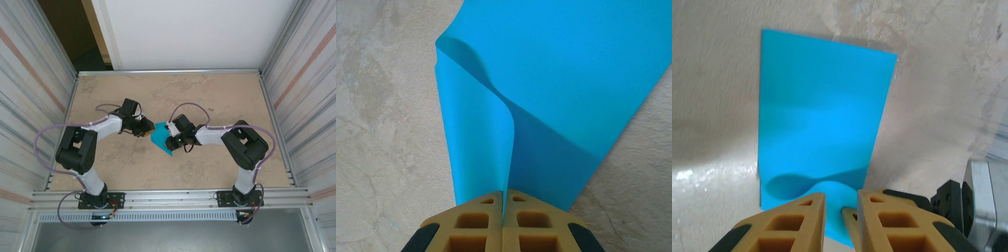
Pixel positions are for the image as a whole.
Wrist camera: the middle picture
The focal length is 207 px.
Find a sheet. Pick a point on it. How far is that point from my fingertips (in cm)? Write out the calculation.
Where the fingertips would meet: pixel (504, 199), depth ≈ 9.4 cm
Sheet: pixel (572, 68), depth ≈ 8.1 cm
Forward = object depth − fingertip depth = 8.1 − 9.4 = -1.3 cm
Right of the fingertips ≈ 2.7 cm
Down from the fingertips ≈ -5.6 cm
Straight-line distance = √(forward² + right² + down²) = √((-1.3)² + 2.7² + (-5.6)²) = 6.4 cm
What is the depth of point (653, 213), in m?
0.070
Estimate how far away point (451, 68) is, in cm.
11.0
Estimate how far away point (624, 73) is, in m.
0.072
